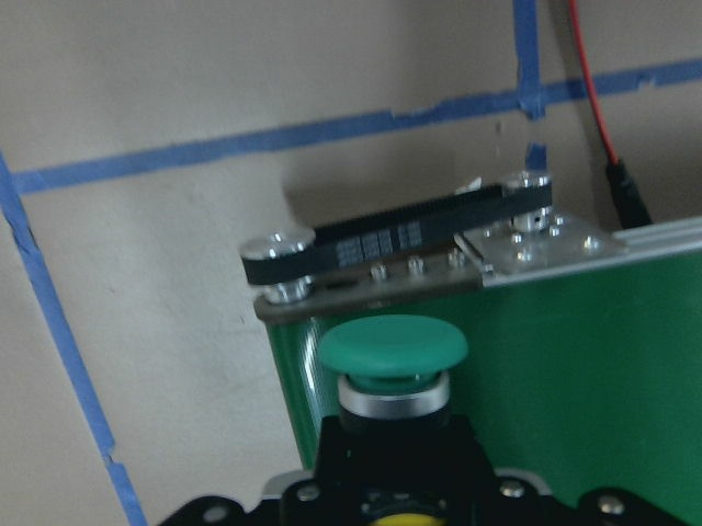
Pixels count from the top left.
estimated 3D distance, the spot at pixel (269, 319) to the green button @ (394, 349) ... 5.7 centimetres.
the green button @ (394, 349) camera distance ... 14.1 centimetres.
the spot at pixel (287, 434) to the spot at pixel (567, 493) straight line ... 14.4 centimetres.
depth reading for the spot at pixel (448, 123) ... 22.9 centimetres.
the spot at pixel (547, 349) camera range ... 18.8 centimetres.
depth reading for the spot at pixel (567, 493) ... 21.0 centimetres.
